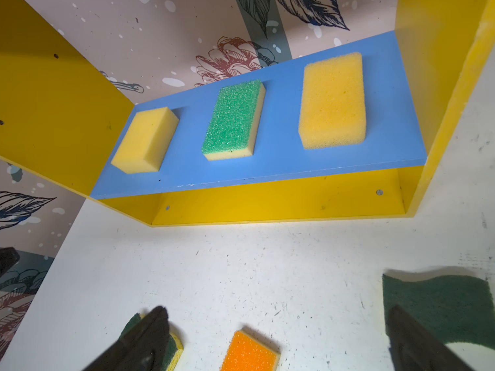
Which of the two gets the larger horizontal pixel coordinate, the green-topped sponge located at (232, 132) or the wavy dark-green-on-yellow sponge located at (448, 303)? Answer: the wavy dark-green-on-yellow sponge
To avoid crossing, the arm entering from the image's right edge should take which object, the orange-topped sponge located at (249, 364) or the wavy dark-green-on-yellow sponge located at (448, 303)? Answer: the wavy dark-green-on-yellow sponge
